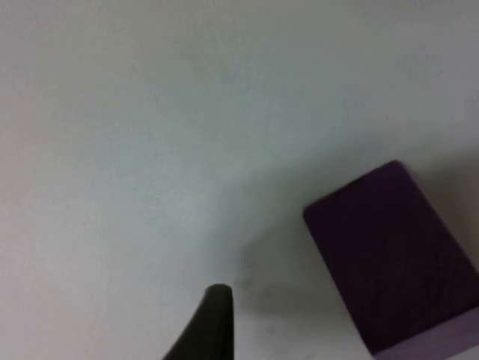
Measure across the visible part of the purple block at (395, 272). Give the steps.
Actual size: about 2.9 cm
Opposite edges: (342, 299), (455, 242)
Size in pixels = sqrt((455 - 342)^2 + (299 - 242)^2) = 127 px
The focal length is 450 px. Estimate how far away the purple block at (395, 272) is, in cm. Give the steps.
Depth = focal length * actual size / size in pixels = 450 * 2.9 / 127 = 10.3 cm
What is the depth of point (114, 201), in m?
0.133
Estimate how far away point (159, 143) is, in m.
0.128
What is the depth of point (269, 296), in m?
0.136
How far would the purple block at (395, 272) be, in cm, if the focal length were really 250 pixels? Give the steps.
Depth = focal length * actual size / size in pixels = 250 * 2.9 / 127 = 5.7 cm
